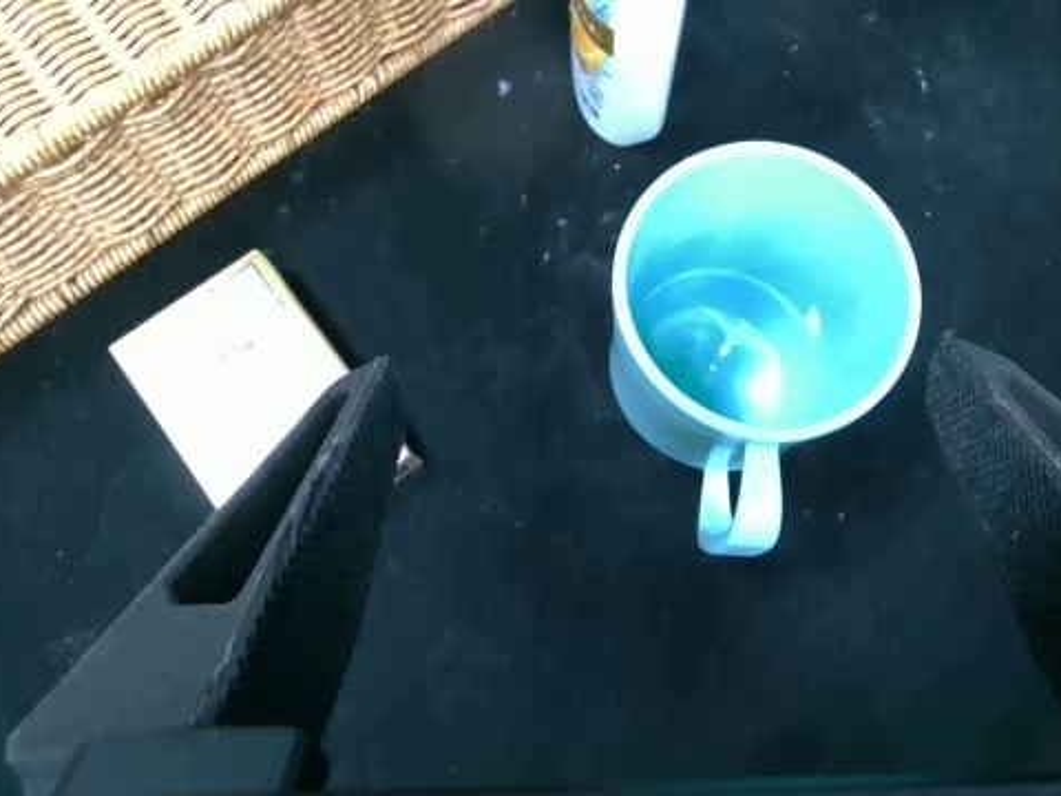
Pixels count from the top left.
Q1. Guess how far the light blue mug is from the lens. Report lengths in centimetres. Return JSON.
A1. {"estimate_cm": 24.1}

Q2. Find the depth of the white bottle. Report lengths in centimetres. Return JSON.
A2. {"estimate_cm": 23.9}

